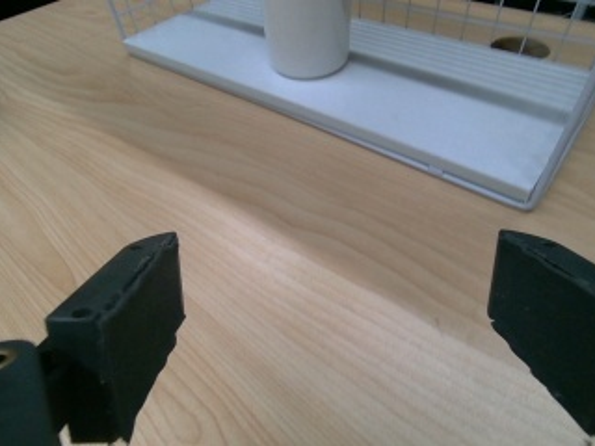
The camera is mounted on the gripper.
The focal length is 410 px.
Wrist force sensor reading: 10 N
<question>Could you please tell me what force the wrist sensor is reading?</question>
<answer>10 N</answer>
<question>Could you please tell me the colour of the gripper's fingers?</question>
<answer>Black</answer>
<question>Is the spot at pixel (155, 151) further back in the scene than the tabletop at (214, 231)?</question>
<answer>yes</answer>
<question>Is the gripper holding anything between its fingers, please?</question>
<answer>No, it isn't.</answer>
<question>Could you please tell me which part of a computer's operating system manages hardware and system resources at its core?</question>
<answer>The kernel</answer>
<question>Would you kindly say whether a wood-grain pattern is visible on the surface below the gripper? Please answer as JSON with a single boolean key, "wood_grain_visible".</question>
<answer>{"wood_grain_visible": true}</answer>
